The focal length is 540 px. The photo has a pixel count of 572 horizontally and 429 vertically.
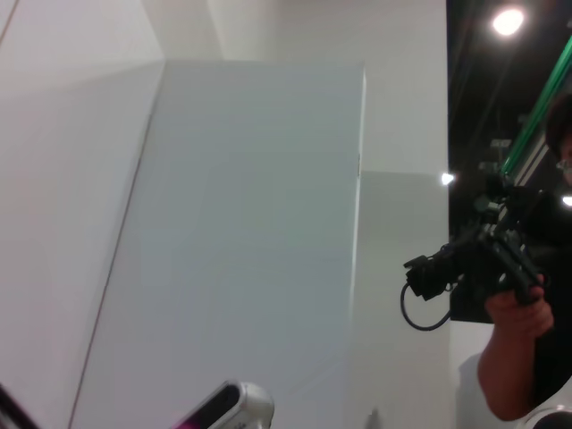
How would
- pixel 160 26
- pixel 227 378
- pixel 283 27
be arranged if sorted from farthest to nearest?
pixel 283 27
pixel 160 26
pixel 227 378

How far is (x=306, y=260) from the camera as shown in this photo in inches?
35.09

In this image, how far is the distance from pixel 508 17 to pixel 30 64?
4406mm

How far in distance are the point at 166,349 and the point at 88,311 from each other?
0.134m

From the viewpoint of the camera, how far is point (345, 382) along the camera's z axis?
797 mm

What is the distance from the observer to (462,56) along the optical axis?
15.522ft

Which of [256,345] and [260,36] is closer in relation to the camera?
[256,345]

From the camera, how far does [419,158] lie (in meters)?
2.360

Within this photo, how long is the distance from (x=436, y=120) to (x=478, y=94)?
9.291ft

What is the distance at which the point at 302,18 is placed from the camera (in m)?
2.785

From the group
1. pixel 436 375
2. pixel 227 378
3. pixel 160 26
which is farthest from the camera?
pixel 436 375

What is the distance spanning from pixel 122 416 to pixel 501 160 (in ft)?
17.495

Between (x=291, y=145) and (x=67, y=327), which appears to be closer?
(x=67, y=327)

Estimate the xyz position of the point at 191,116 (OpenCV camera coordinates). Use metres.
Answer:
(-0.169, -0.192, 1.043)

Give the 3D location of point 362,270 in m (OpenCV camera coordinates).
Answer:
(0.326, 0.211, 2.156)

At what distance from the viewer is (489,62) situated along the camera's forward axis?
15.331 feet

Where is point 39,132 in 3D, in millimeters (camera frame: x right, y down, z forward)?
(-297, -105, 680)

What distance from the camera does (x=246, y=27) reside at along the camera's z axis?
205.7cm

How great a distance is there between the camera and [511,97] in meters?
4.868

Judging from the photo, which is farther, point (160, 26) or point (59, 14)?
point (160, 26)

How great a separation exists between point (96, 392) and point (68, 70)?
1.530 feet

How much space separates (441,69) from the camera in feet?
8.448

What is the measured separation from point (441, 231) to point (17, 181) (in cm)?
183.1
